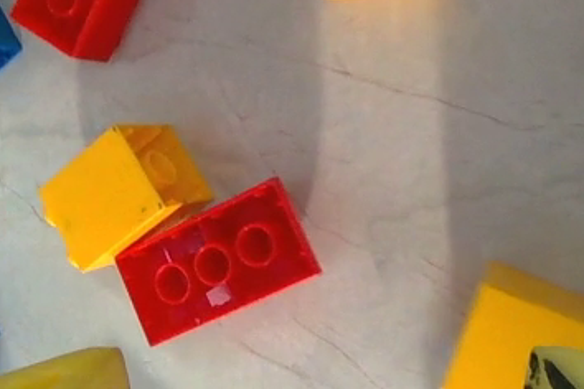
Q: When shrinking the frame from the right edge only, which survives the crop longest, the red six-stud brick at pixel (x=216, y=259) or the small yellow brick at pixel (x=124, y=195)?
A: The small yellow brick.
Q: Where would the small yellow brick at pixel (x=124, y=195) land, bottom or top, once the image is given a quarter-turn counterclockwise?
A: Bottom.
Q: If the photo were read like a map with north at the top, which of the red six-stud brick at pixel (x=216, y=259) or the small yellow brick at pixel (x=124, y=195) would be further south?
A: The red six-stud brick.
